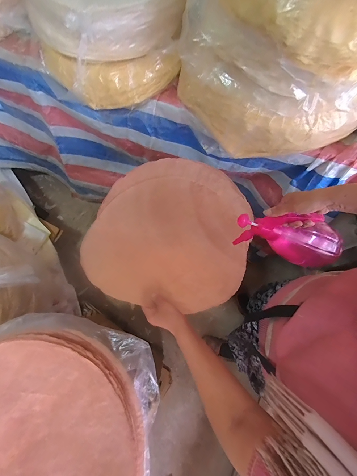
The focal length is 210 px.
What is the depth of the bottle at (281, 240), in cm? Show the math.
Edges: (232, 242), (342, 242)
Physical size ≈ 26.9 cm
Apparent size = 342 - 232 = 110 px
Distance = focal length * physical size / apparent size = 210 * 26.9 / 110 = 51.4 cm
